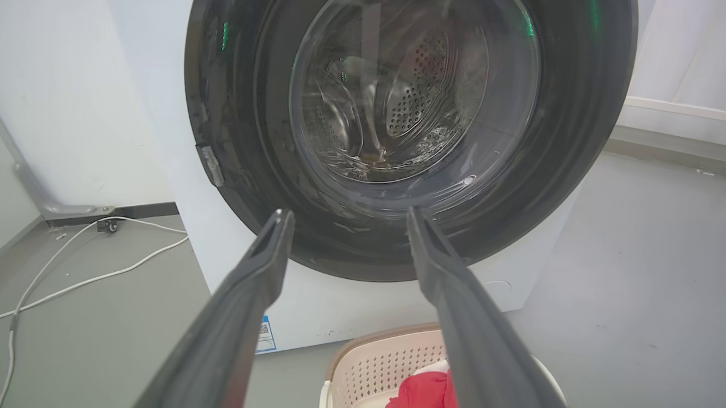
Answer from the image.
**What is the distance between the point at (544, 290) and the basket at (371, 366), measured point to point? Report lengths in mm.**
about 502 mm

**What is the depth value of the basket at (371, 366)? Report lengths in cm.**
about 48.7 cm

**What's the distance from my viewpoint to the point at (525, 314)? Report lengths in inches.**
about 26.2 in

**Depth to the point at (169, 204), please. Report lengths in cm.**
about 102.1 cm

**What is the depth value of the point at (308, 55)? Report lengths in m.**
about 0.315 m

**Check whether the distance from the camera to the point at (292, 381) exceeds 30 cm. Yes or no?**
yes

